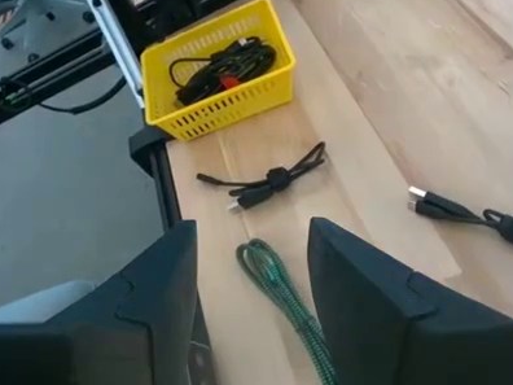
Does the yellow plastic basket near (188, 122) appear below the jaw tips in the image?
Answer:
no
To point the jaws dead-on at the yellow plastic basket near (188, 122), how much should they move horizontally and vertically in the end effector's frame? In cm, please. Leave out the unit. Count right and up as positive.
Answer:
[-4.0, -5.3]
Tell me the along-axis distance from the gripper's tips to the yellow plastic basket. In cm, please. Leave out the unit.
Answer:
31.6
